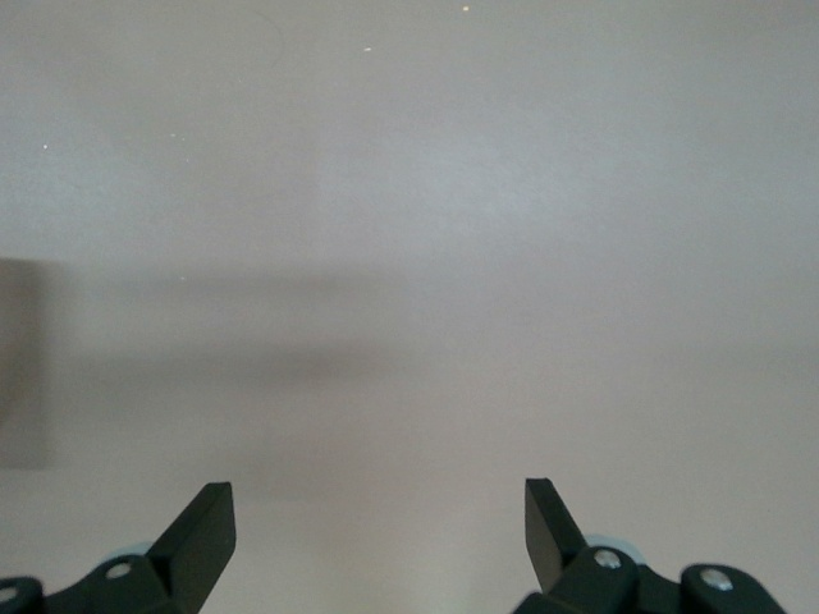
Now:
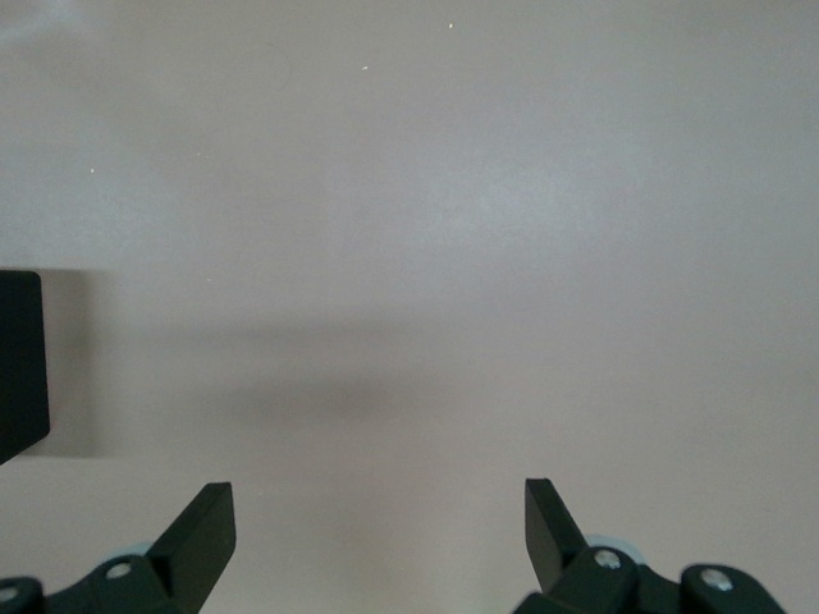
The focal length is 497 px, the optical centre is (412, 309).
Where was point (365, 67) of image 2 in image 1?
[367, 48]
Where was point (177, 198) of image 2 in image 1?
[146, 185]
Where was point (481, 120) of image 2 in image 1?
[493, 117]
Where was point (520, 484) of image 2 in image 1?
[511, 503]
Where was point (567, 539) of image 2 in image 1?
on the gripper
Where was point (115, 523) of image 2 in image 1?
[70, 539]
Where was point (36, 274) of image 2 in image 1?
out of view
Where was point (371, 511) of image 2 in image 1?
[354, 528]
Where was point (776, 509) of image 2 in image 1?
[762, 531]
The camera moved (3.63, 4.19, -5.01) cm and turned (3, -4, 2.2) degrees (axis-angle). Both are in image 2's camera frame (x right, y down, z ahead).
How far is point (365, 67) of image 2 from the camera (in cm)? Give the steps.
Same point in image 1: (367, 48)
Lens distortion: small
Corrected for the turn = (367, 48) rotated by (-3, 4, -2.2) degrees = (393, 83)
Parallax in x = 393 - 365 = 28 px
Pixels from centre = 393 - 412 = -19 px
Depth = (focal length * move right - pixels from centre * move ahead) / parallax = (497 * 3.63 - (-19) * (-5.01)) / 28 = (1804.11 - 95.19) / 28 = 1708.92 / 28 = 61.0 cm
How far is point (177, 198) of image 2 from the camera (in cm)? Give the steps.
Same point in image 1: (146, 185)
Lens distortion: small
Corrected for the turn = (146, 185) rotated by (-3, 4, -2.2) degrees = (188, 225)
Parallax in y = 225 - 198 = 27 px
Pixels from centre = 225 - 309 = -84 px
Depth = (focal length * move down - pixels from centre * move ahead) / parallax = (497 * 4.19 - (-84) * (-5.01)) / 27 = (2082.43 - 420.84) / 27 = 1661.59 / 27 = 61.5 cm
